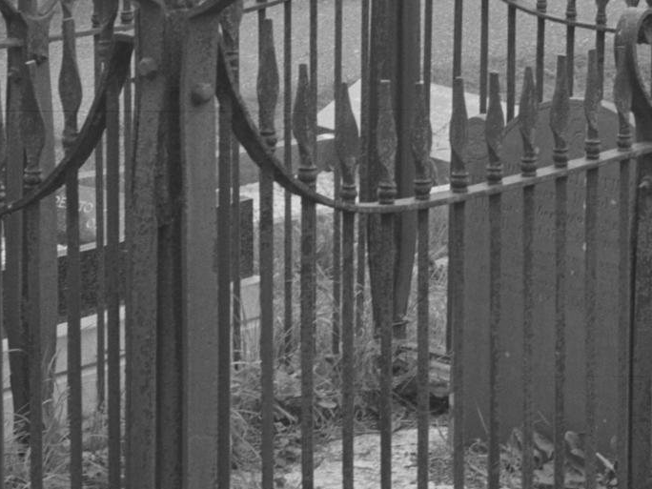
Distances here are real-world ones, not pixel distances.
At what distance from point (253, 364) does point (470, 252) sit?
78 centimetres

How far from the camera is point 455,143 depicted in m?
3.56

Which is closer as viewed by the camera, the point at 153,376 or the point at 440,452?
the point at 153,376

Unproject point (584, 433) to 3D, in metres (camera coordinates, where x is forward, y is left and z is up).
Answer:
(4.03, -0.52, -0.38)

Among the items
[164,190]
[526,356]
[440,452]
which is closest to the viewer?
[164,190]

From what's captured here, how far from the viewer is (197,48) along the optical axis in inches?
117

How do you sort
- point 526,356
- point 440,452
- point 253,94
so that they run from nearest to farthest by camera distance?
point 526,356 < point 440,452 < point 253,94

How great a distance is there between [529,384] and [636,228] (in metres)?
0.42

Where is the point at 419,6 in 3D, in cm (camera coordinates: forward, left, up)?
(592, -28, 70)

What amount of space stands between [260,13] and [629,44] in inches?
82.2

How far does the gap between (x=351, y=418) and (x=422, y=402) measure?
6.5 inches

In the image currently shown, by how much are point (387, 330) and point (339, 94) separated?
0.50 meters

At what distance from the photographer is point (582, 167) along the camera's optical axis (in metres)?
3.64

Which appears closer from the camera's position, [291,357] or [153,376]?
[153,376]

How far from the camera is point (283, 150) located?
6777mm

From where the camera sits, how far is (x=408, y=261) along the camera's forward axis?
20.0 ft

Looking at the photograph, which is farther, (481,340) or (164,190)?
(481,340)

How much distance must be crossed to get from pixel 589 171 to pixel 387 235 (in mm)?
2048

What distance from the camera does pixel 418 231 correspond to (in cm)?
368

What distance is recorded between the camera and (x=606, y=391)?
17.8 ft

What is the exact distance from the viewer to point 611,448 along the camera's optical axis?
17.8ft

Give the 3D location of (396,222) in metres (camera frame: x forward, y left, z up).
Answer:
(5.85, -0.20, 0.06)

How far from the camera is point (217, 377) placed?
311 cm
